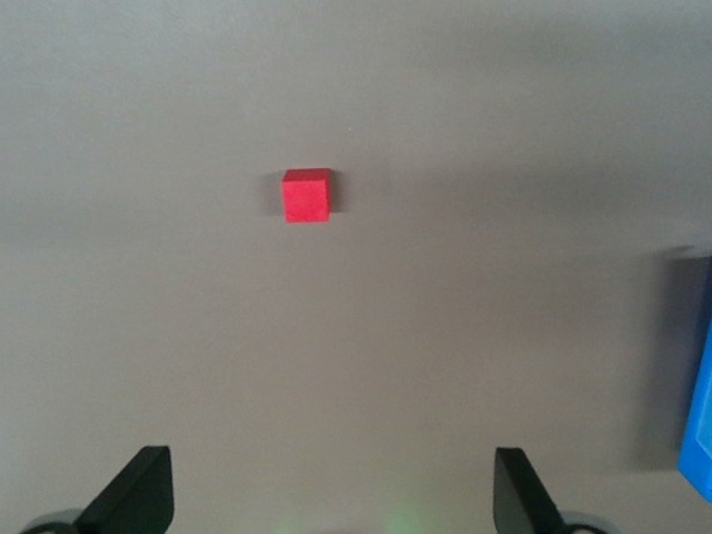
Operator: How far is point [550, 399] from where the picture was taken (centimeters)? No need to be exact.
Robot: Around 55 cm
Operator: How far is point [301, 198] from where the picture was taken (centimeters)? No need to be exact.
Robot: Around 44 cm
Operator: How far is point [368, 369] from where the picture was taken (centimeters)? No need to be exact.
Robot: Around 54 cm
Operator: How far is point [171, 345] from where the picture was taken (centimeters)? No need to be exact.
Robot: Around 54 cm
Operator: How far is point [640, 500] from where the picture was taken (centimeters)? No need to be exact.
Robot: Around 61 cm
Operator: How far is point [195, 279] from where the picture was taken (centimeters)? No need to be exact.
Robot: Around 50 cm
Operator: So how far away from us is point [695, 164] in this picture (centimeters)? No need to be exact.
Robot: Around 45 cm
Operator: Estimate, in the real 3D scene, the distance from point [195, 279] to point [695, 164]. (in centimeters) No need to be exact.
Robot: Around 44 cm
